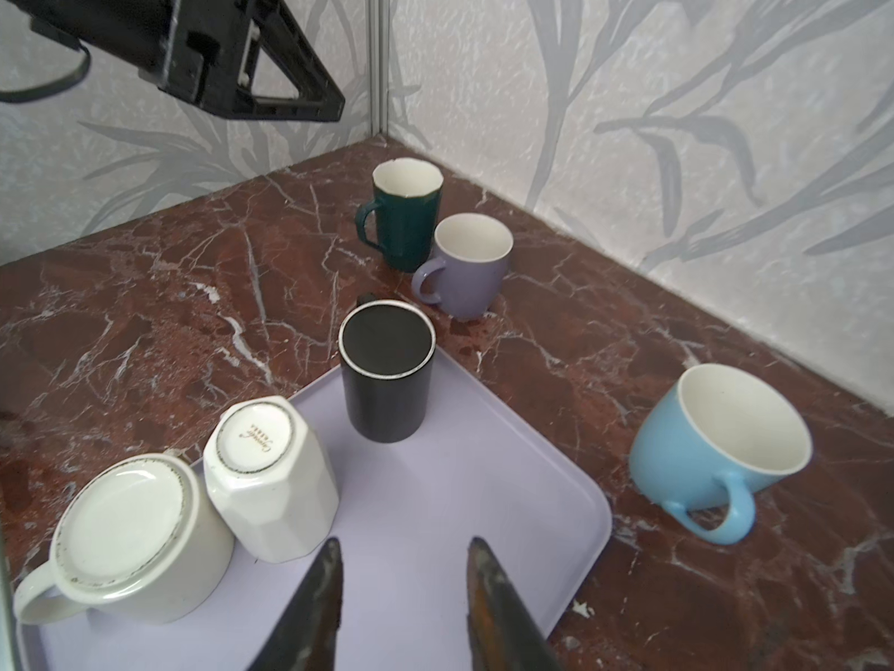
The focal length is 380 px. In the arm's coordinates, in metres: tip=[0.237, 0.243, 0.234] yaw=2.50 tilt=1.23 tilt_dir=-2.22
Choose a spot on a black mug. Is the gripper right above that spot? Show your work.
Black mug: at (385, 331)
Spot straight below the gripper: (399, 661)
Offset right in the picture ≈ -0.014 m
Offset up in the picture ≈ 0.191 m
Picture right, in the arm's axes = (cos(yaw), sin(yaw)) = (cos(2.50), sin(2.50)) = (-0.801, 0.598)
Picture up, in the arm's axes = (-sin(yaw), cos(yaw)) = (-0.598, -0.801)
Move = offset right * picture right + offset up * picture up = -0.014 * (-0.801, 0.598) + 0.191 * (-0.598, -0.801) = (-0.103, -0.161) m
Target = tip + move = (0.237, 0.243) + (-0.103, -0.161) = (0.134, 0.082) m
Length of the move = sqrt((-0.103)^2 + (-0.161)^2) = 0.191 m
Lined up (within 0.02 m)? 0.191 >= 0.02, so no
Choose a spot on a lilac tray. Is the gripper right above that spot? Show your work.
Lilac tray: at (475, 476)
Spot straight below the gripper: (399, 661)
Offset right in the picture ≈ 0.067 m
Offset up in the picture ≈ 0.121 m
Picture right, in the arm's axes = (cos(yaw), sin(yaw)) = (cos(2.50), sin(2.50)) = (-0.801, 0.598)
Picture up, in the arm's axes = (-sin(yaw), cos(yaw)) = (-0.598, -0.801)
Move = offset right * picture right + offset up * picture up = 0.067 * (-0.801, 0.598) + 0.121 * (-0.598, -0.801) = (-0.126, -0.057) m
Target = tip + move = (0.237, 0.243) + (-0.126, -0.057) = (0.111, 0.186) m
Length of the move = sqrt((-0.126)^2 + (-0.057)^2) = 0.138 m
Lined up (within 0.02 m)? 0.138 >= 0.02, so no
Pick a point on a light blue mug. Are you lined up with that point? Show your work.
Light blue mug: at (721, 429)
Spot straight below the gripper: (399, 661)
Offset right in the picture ≈ 0.264 m
Offset up in the picture ≈ 0.136 m
Picture right, in the arm's axes = (cos(yaw), sin(yaw)) = (cos(2.50), sin(2.50)) = (-0.801, 0.598)
Picture up, in the arm's axes = (-sin(yaw), cos(yaw)) = (-0.598, -0.801)
Move = offset right * picture right + offset up * picture up = 0.264 * (-0.801, 0.598) + 0.136 * (-0.598, -0.801) = (-0.293, 0.049) m
Target = tip + move = (0.237, 0.243) + (-0.293, 0.049) = (-0.056, 0.292) m
Length of the move = sqrt((-0.293)^2 + 0.049^2) = 0.297 m
Lined up (within 0.02 m)? 0.297 >= 0.02, so no
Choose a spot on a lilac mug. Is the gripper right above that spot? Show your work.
Lilac mug: at (467, 264)
Spot straight below the gripper: (399, 661)
Offset right in the picture ≈ 0.068 m
Offset up in the picture ≈ 0.299 m
Picture right, in the arm's axes = (cos(yaw), sin(yaw)) = (cos(2.50), sin(2.50)) = (-0.801, 0.598)
Picture up, in the arm's axes = (-sin(yaw), cos(yaw)) = (-0.598, -0.801)
Move = offset right * picture right + offset up * picture up = 0.068 * (-0.801, 0.598) + 0.299 * (-0.598, -0.801) = (-0.233, -0.199) m
Target = tip + move = (0.237, 0.243) + (-0.233, -0.199) = (0.004, 0.044) m
Length of the move = sqrt((-0.233)^2 + (-0.199)^2) = 0.306 m
Lined up (within 0.02 m)? 0.306 >= 0.02, so no
